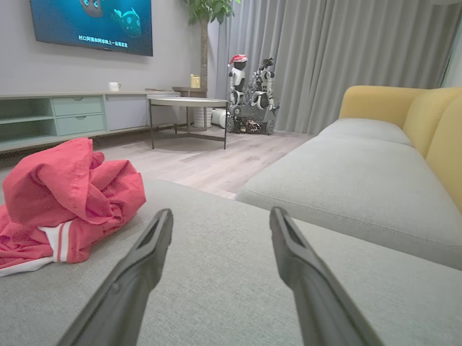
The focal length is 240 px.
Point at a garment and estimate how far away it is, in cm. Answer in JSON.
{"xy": [74, 194], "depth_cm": 29.6}
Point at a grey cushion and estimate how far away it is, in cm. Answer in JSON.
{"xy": [358, 186], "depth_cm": 64.0}
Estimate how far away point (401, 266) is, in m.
0.331
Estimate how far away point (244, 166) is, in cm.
198.6
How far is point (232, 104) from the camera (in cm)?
351.4
